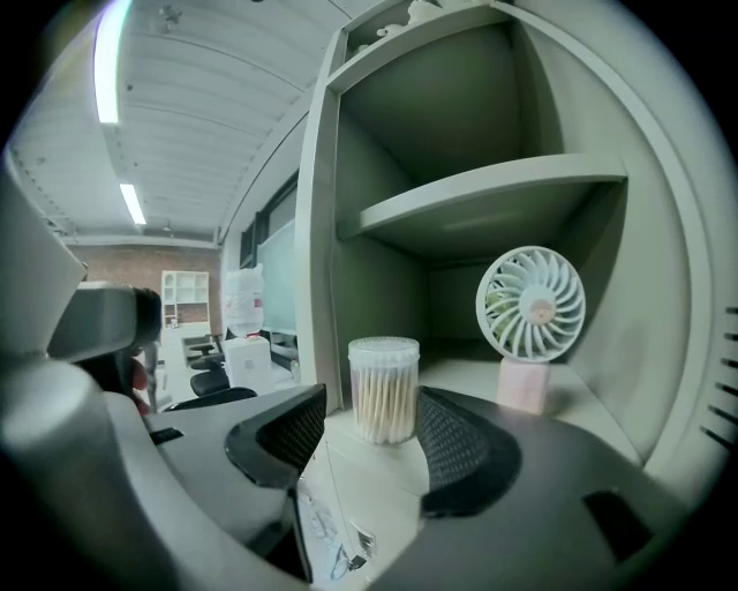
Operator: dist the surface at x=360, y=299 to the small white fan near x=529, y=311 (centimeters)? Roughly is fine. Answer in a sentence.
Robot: The surface at x=360, y=299 and the small white fan near x=529, y=311 sit about 19 centimeters from each other.
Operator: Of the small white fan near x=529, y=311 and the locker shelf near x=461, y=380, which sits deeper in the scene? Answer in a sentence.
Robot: In this photo, of the small white fan near x=529, y=311 and the locker shelf near x=461, y=380, the more distant one is the locker shelf.
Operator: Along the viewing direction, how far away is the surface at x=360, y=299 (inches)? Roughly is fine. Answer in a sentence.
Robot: Looking through the camera, the surface at x=360, y=299 is about 9 inches away.
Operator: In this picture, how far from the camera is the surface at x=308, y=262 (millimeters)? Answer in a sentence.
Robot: From the lens, the surface at x=308, y=262 is about 145 millimeters away.
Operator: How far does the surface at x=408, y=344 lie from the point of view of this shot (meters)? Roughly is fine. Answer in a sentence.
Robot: The surface at x=408, y=344 sits 0.13 meters from the camera.
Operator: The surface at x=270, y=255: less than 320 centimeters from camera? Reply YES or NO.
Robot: YES.
